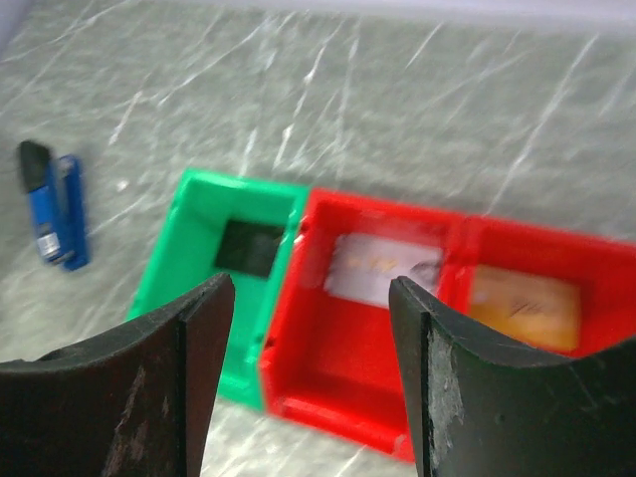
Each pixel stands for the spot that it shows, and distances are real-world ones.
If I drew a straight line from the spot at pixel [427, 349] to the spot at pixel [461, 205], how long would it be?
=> approx 29 cm
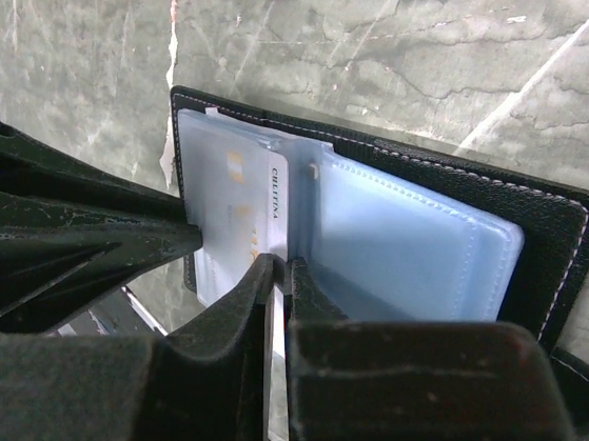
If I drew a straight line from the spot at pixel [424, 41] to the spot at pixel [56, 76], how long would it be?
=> approx 25 cm
